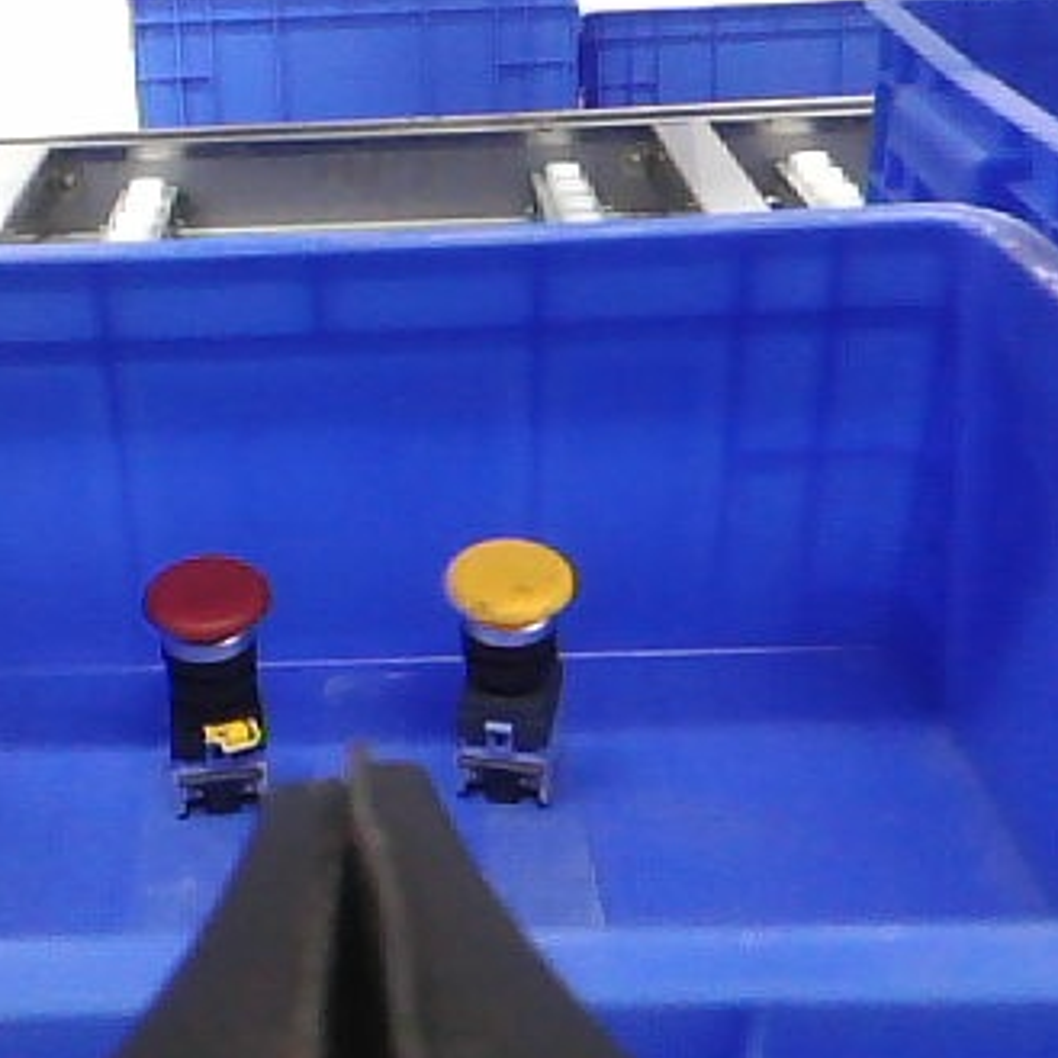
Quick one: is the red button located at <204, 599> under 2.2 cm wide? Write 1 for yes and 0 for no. 0
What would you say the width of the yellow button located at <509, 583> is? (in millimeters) Looks like 38 mm.
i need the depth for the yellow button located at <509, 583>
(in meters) About 0.47 m from the camera.
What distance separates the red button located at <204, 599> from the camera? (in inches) Roughly 19 in from the viewpoint.
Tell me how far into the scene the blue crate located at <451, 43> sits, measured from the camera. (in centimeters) 153 cm or so.
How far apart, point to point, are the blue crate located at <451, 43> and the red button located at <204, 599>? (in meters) About 1.16 m, straight-line.
